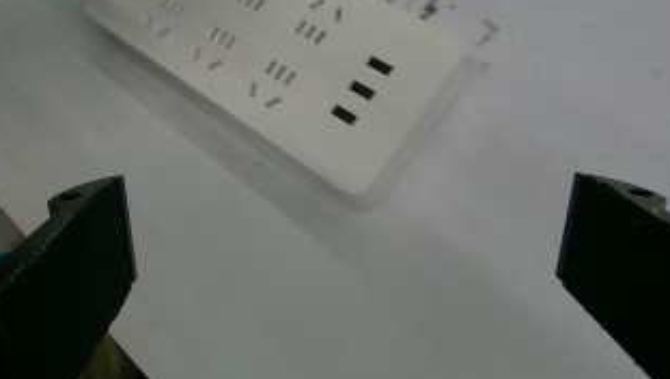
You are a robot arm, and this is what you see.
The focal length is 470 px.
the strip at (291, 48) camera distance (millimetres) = 227
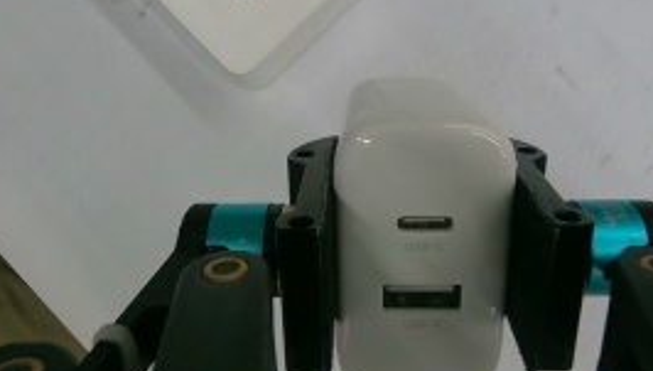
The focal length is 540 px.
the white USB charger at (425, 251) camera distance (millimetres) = 88
